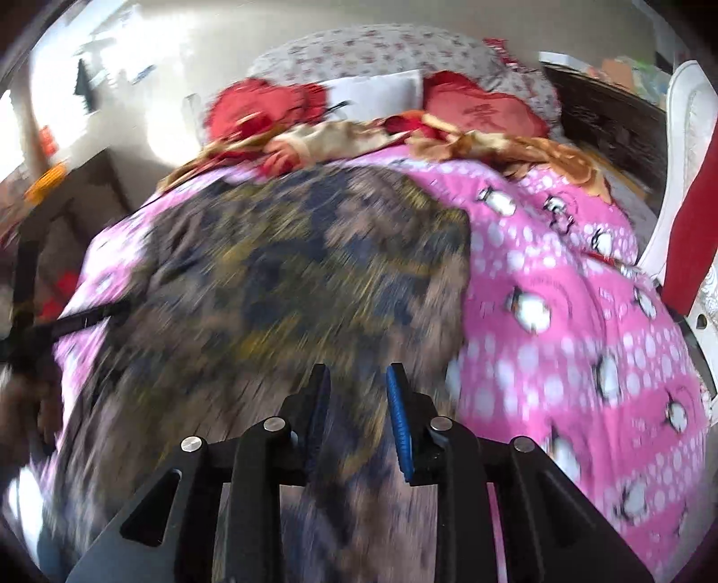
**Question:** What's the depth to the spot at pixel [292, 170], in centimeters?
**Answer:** 34.3 centimeters

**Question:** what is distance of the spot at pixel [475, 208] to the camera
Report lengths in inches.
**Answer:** 10.1 inches

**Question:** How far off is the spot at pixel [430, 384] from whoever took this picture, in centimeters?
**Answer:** 15.8 centimeters

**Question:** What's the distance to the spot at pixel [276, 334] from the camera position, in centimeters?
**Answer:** 20.4 centimeters

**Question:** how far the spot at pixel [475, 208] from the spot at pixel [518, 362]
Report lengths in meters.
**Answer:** 0.160 meters

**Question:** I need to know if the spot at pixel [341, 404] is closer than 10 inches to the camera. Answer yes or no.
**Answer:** yes

